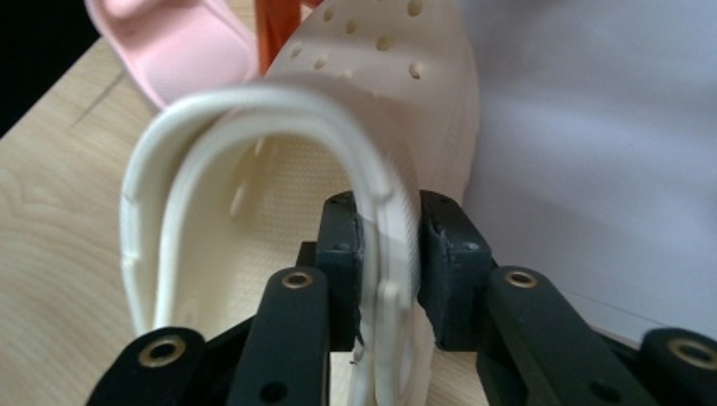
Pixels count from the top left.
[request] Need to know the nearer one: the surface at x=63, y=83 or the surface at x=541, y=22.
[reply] That's the surface at x=541, y=22.
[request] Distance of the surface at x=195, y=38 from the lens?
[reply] About 10.5 inches.
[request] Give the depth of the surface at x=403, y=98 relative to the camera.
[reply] Somewhere near 5.4 inches.
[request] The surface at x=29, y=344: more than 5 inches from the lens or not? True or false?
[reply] true
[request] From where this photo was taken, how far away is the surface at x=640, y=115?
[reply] Around 6.8 inches.
